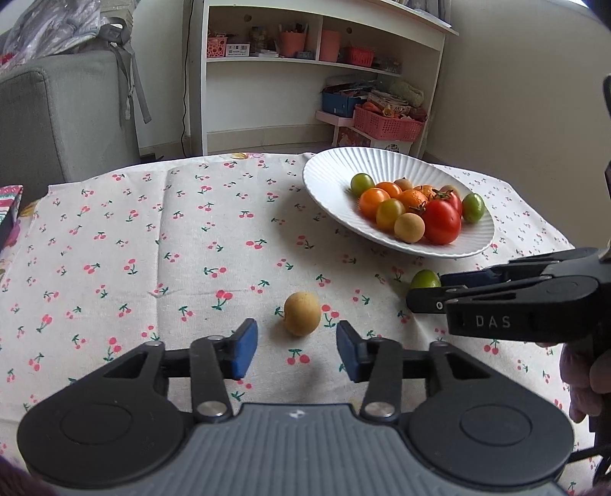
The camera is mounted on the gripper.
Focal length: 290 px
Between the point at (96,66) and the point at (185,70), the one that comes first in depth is the point at (96,66).
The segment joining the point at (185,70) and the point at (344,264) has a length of 1.038 m.
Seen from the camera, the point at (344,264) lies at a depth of 0.234 m.
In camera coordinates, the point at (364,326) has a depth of 0.190 m.
